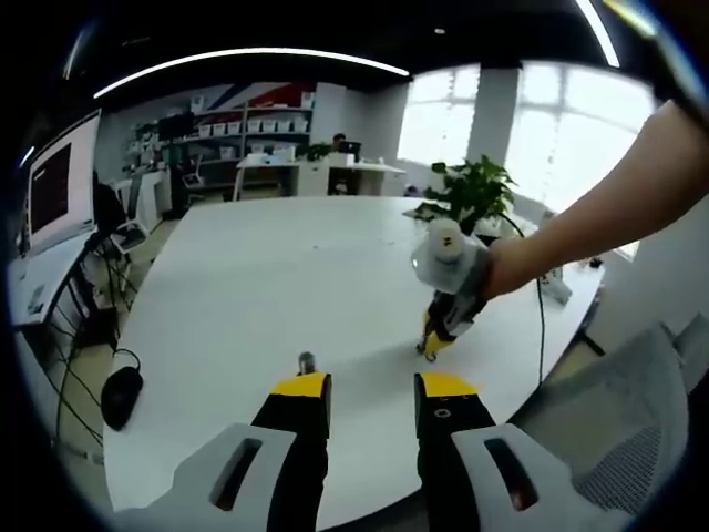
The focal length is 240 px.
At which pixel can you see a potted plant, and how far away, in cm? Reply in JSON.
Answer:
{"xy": [470, 187], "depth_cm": 87.0}

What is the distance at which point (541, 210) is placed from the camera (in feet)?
6.382

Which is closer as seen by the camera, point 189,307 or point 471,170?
point 189,307

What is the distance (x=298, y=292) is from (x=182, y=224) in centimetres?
65.2

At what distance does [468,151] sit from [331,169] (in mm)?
2021

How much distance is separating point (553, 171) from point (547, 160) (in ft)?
0.448

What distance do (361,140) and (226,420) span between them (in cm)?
596.3

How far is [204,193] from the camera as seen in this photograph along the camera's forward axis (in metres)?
3.667

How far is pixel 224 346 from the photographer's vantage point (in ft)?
0.996

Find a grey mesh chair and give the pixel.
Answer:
(632, 421)

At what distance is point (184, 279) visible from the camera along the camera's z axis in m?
0.418

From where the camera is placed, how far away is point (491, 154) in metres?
2.299

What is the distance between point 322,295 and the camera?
0.459 m

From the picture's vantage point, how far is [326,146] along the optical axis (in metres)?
3.033

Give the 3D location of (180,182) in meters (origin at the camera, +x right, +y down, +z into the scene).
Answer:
(-3.477, -1.618, 3.053)

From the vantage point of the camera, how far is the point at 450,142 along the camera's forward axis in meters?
2.958

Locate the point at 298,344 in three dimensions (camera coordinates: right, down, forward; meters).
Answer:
(-0.109, 0.115, 0.341)

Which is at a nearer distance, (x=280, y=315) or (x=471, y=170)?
(x=280, y=315)

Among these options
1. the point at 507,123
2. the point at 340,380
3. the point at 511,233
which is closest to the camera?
the point at 340,380
